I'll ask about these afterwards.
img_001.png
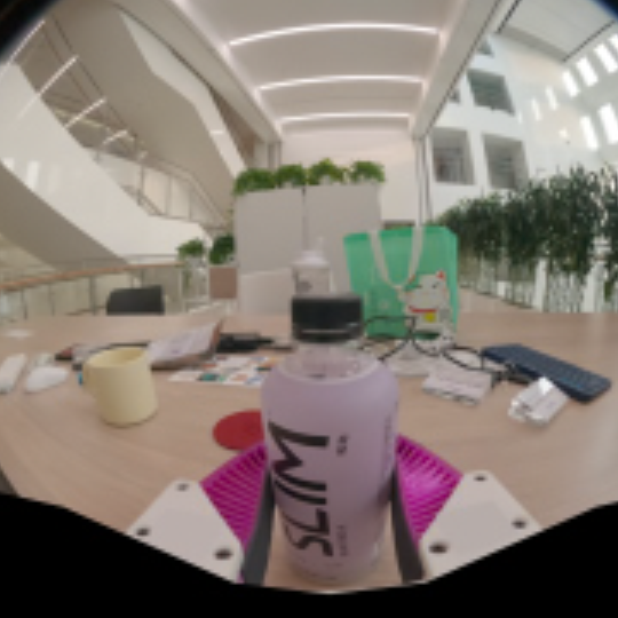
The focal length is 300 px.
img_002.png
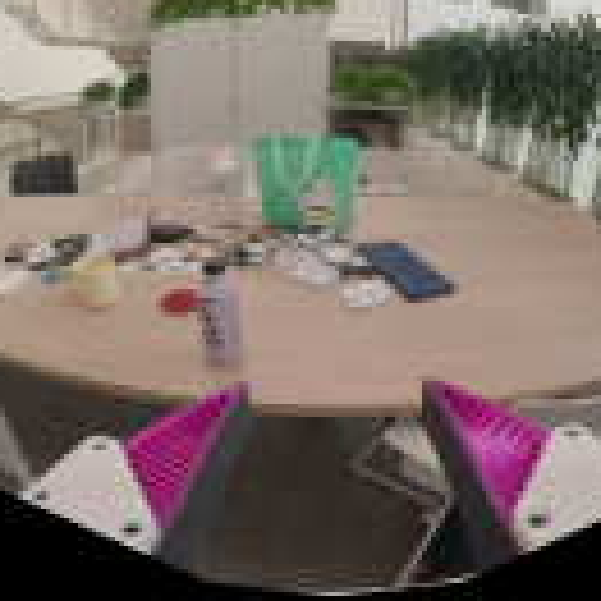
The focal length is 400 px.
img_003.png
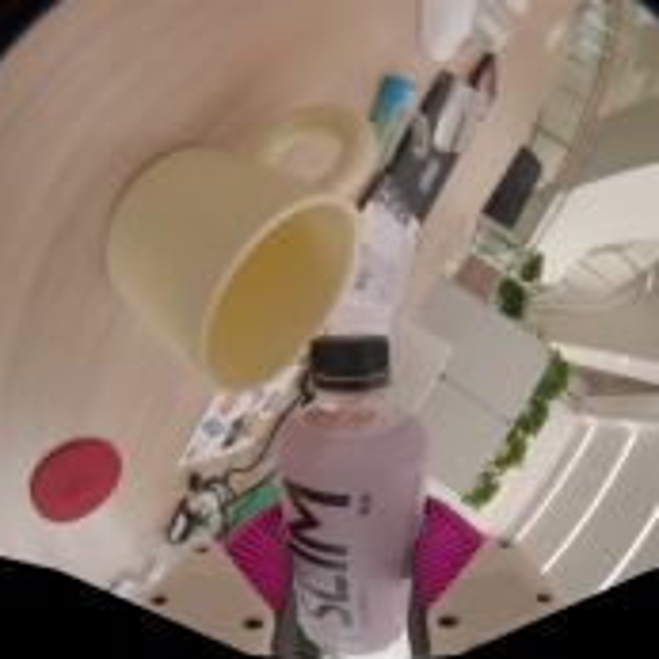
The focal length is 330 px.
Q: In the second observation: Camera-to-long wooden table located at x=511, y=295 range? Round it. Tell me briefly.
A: Depth: 79 cm.
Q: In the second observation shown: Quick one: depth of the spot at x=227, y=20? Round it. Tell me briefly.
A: Somewhere near 277 cm.
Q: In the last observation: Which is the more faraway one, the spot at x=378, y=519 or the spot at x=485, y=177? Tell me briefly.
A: The spot at x=485, y=177, it's more distant.
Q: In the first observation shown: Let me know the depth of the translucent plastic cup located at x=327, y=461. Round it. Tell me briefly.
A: I'd say 9 cm.
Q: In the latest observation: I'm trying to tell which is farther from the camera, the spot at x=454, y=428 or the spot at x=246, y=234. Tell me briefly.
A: The spot at x=454, y=428 is more distant.
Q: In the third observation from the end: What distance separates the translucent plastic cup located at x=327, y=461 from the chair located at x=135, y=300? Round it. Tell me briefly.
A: I get 197 cm.
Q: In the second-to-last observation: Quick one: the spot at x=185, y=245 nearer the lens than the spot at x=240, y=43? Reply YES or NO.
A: YES
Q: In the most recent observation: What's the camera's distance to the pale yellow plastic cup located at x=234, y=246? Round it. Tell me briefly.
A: Roughly 10 cm.
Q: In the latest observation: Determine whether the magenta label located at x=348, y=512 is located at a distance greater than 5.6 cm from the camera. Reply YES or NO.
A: YES
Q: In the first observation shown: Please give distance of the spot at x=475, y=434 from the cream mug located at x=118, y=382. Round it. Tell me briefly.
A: Around 43 cm.
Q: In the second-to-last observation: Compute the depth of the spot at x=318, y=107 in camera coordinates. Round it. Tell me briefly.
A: Maybe 313 cm.
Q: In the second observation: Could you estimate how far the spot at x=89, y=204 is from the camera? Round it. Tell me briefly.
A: I'd say 140 cm.
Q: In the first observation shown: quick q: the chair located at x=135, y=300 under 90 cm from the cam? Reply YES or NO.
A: NO
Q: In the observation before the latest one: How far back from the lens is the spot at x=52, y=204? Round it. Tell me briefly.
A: It's 141 cm away.
